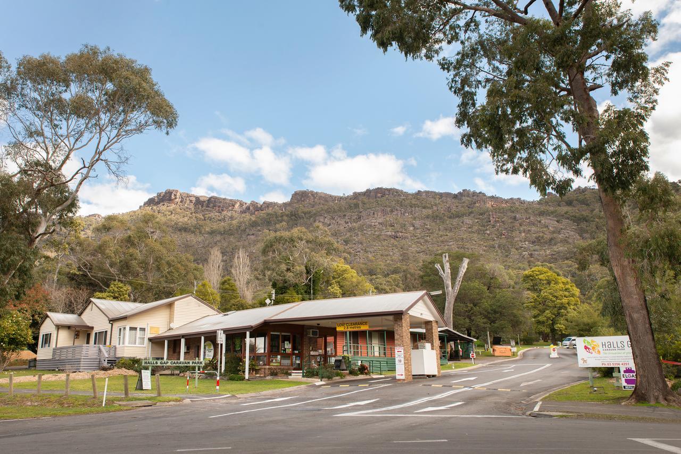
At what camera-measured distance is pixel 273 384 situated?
22031 mm

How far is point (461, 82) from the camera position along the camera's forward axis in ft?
60.8

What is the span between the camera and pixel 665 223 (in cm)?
1375

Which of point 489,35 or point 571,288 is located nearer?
point 489,35

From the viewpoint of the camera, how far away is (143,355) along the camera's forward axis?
33625 mm

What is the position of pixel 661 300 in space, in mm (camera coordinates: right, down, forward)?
(13032, 2991, 19125)

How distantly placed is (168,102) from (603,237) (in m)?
23.9

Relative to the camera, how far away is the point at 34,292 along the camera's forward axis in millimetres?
39219

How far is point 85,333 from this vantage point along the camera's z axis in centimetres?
3828

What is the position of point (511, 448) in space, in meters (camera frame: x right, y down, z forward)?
(2.60, 3.37, 7.18)

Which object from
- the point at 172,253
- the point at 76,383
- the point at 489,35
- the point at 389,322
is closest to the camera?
the point at 489,35

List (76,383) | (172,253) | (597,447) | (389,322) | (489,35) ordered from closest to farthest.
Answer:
1. (597,447)
2. (489,35)
3. (76,383)
4. (389,322)
5. (172,253)

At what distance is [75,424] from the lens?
11039 millimetres

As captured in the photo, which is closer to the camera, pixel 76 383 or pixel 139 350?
pixel 76 383

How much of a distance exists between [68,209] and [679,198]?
27.2 metres

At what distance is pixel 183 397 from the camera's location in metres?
16.5

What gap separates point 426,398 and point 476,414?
4375 mm

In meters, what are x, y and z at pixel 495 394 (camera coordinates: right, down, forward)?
(5.76, 6.23, 17.55)

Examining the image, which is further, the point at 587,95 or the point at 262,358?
the point at 262,358

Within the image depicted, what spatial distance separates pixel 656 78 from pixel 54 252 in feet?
180

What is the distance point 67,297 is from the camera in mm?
49375

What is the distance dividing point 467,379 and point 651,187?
46.7 ft

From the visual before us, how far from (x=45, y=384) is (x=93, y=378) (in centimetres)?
977
